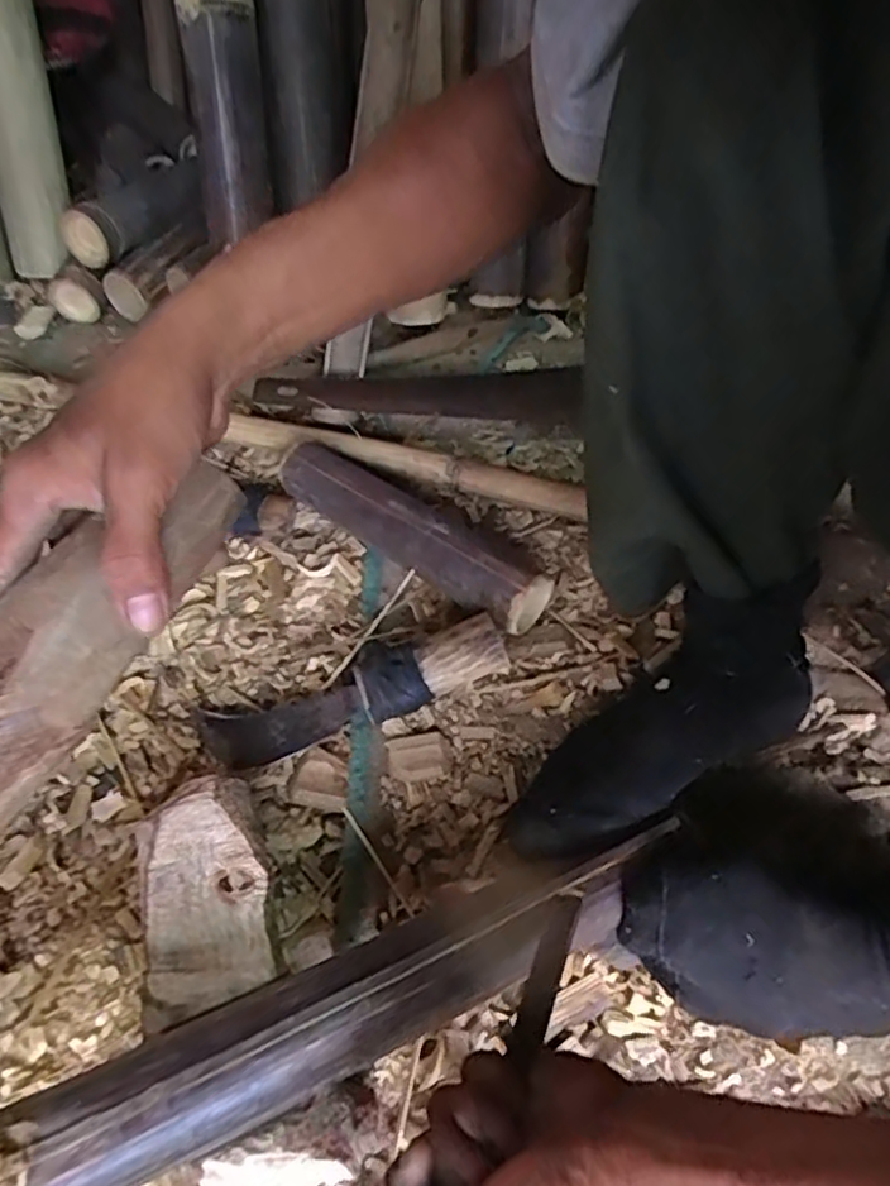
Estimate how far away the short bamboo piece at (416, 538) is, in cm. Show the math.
Edges: (286, 455), (546, 608)
Real size parallel to the image plane ~ 25.7 cm
Apparent size = sqrt((546 - 286)**2 + (608 - 455)**2) = 302 px
Focal length ~ 730 px
Distance = focal length * real size / apparent size = 730 * 25.7 / 302 = 62.1 cm
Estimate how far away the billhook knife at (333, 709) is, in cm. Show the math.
Edges: (205, 744), (504, 638)
Real size parallel to the image plane ~ 23.8 cm
Apparent size = sqrt((504 - 205)**2 + (744 - 638)**2) = 317 px
Distance = focal length * real size / apparent size = 730 * 23.8 / 317 = 54.8 cm
